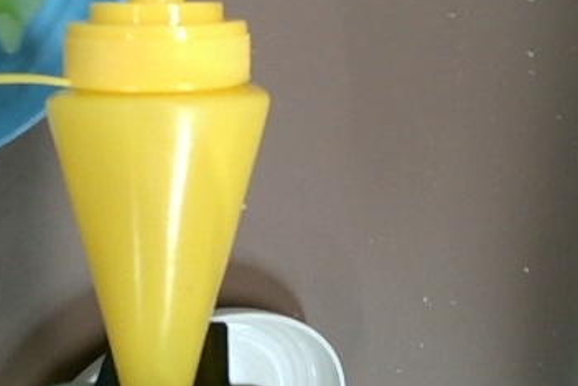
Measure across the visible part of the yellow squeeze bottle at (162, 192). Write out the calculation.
Real size ≈ 3.4 cm
Opposite edges: (64, 172), (240, 208)
Size in pixels = √((240 - 64)² + (208 - 172)²) = 180 px
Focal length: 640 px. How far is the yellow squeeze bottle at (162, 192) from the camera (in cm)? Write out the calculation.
Distance from the camera = focal length · real size / size in pixels = 640 · 3.4 / 180 = 12.1 cm
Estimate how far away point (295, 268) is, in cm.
36.4
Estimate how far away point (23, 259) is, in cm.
28.7
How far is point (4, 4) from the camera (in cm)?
21.0
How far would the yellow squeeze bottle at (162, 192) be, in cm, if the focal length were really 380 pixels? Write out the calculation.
Distance from the camera = focal length · real size / size in pixels = 380 · 3.4 / 180 = 7.2 cm
